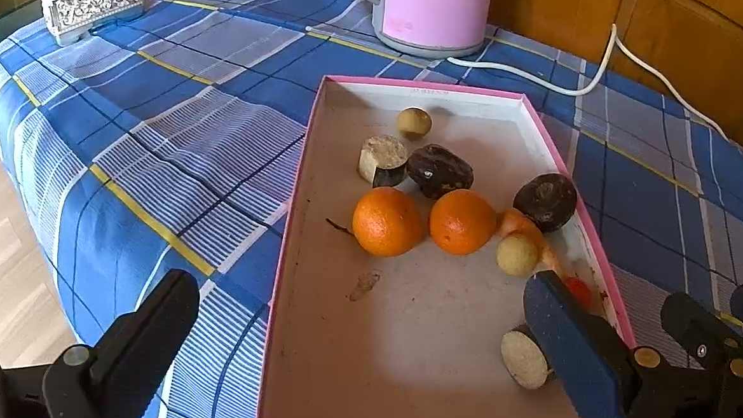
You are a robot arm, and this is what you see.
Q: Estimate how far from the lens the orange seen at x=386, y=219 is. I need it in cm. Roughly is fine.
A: 21cm or so.
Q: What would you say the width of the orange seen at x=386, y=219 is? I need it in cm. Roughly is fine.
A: 4cm, roughly.
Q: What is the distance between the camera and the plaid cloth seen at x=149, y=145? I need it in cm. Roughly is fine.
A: I'd estimate 30cm.
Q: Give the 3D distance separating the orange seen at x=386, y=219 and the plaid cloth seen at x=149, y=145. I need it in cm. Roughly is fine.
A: roughly 22cm
